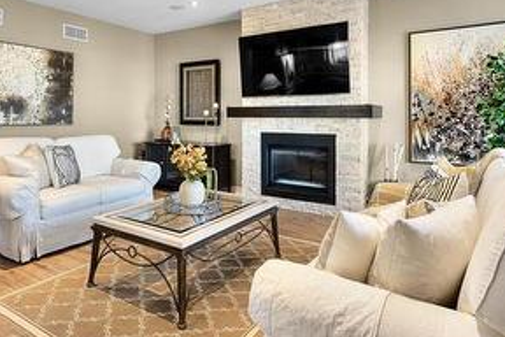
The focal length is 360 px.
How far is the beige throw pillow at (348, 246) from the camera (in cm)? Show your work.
Endpoints: (363, 212), (341, 277)
True size ≈ 23.3 cm
Size in the image = √((363 - 341)² + (277 - 212)²) = 69 px
Depth = focal length × true size / size in the image = 360 × 23.3 / 69 = 121.6 cm
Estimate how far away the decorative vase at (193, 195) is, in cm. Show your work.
Endpoints: (178, 193), (205, 193)
True size ≈ 20.3 cm
Size in the image = 205 - 178 = 27 px
Depth = focal length × true size / size in the image = 360 × 20.3 / 27 = 270.7 cm
